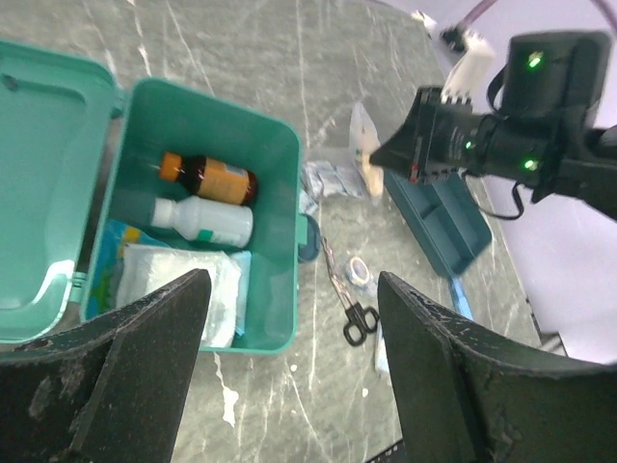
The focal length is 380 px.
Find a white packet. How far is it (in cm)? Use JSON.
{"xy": [224, 297], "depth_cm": 37.4}
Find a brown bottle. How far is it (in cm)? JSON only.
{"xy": [207, 177], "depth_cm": 39.5}
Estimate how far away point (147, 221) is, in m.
0.392
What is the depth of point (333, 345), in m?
0.469
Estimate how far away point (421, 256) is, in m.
0.598
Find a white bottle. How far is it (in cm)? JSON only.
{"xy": [204, 221], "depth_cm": 38.0}
